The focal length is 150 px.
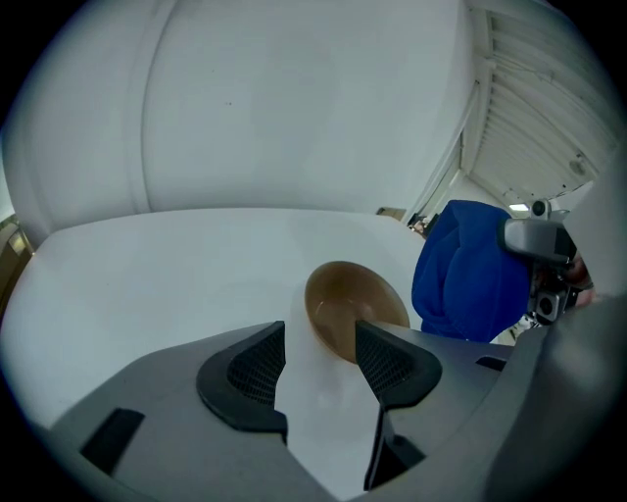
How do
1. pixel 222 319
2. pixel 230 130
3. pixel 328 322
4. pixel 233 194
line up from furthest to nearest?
pixel 233 194 > pixel 230 130 > pixel 328 322 > pixel 222 319

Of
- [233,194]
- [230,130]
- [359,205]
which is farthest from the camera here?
[359,205]

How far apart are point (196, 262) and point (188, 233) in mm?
72

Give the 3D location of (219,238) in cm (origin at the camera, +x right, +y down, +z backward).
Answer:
(-17.1, -1.7, -23.5)

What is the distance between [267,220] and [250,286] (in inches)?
6.86

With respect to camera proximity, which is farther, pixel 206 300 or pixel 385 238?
pixel 385 238

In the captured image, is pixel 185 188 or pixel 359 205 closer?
pixel 185 188

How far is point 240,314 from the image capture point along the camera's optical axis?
165 millimetres

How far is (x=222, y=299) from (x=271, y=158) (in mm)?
340

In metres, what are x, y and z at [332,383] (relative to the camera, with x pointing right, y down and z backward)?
(0.019, 0.161, -0.139)

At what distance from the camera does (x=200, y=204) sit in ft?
0.975

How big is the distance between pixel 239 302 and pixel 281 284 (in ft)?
0.217

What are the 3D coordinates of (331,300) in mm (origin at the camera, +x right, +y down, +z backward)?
(24, 83, -227)

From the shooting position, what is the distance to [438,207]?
3482 millimetres

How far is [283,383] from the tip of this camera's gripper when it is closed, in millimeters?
105

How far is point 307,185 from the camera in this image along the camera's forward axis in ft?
1.517

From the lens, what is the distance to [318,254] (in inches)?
11.63

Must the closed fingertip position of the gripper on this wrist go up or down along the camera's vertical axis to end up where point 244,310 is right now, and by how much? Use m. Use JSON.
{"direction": "down", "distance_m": 0.026}

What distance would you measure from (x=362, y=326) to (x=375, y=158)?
690mm

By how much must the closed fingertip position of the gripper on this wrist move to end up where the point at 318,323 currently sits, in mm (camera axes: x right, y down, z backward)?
(-4, 53, -87)

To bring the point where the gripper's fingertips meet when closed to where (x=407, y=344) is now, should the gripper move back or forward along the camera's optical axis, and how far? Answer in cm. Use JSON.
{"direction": "back", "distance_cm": 6.0}

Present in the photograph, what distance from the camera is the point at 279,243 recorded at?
0.281 m

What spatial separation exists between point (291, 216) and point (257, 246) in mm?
143

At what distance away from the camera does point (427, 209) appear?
2.985 meters

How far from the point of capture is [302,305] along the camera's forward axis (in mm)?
205

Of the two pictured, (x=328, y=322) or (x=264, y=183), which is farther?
(x=264, y=183)

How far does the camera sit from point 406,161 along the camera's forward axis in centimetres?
71.4
